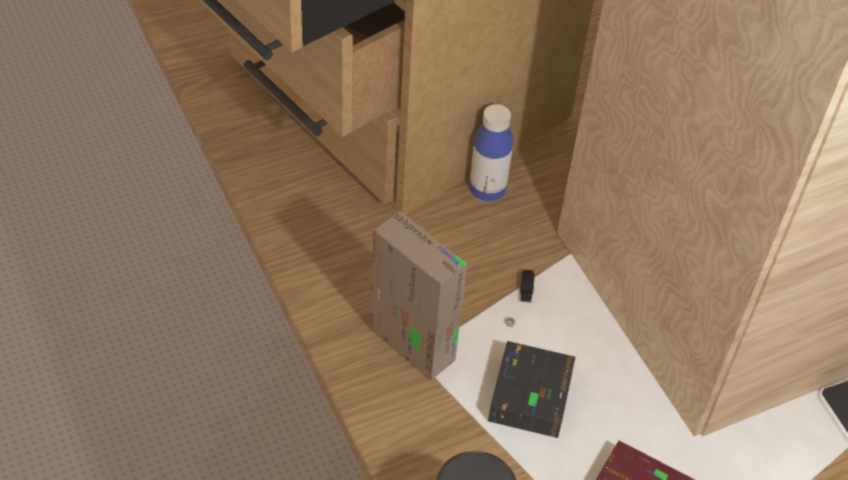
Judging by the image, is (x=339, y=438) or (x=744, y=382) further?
(x=339, y=438)

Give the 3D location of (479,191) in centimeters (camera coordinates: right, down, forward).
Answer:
(6.5, -5.7, 149.6)

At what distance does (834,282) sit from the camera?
117.3 centimetres

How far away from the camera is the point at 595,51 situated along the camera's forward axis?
1256 mm

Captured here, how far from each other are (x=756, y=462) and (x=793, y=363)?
109 mm

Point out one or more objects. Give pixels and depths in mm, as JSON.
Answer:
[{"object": "bottle", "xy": [492, 155], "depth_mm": 1444}]

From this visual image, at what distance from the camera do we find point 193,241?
101.29 inches

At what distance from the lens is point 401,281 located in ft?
4.154

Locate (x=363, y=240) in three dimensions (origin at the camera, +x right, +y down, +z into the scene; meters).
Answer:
(-0.069, 0.001, 1.458)

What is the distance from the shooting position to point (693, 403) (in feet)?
4.231

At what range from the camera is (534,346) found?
137.3 centimetres

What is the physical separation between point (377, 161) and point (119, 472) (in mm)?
1054

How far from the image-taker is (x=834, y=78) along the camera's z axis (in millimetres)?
931

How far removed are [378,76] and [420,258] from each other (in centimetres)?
20.7

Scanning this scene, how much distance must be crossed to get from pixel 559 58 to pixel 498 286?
0.280m

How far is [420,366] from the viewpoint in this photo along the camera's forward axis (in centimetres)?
134.0

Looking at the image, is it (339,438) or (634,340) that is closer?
(634,340)

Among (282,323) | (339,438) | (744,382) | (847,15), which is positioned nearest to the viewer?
(847,15)
